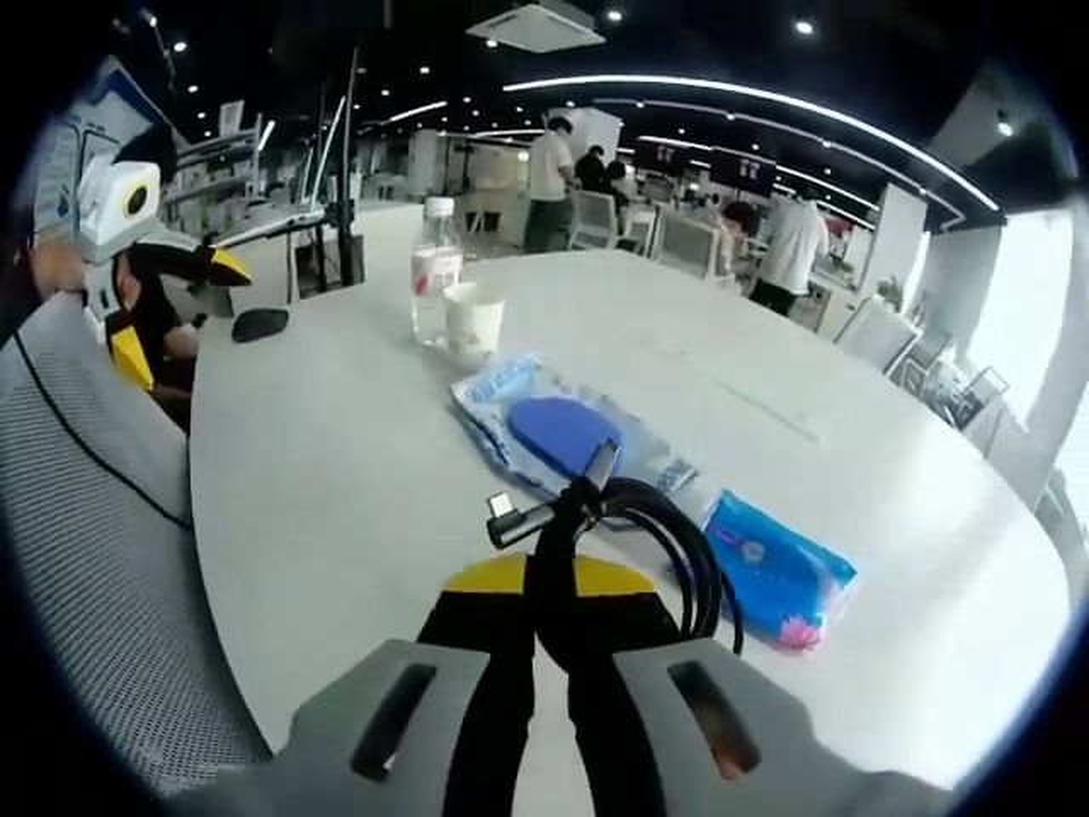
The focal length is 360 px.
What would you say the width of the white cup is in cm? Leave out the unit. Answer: 5.6
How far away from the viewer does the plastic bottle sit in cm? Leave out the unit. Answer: 35.6
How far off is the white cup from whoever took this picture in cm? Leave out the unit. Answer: 36.1
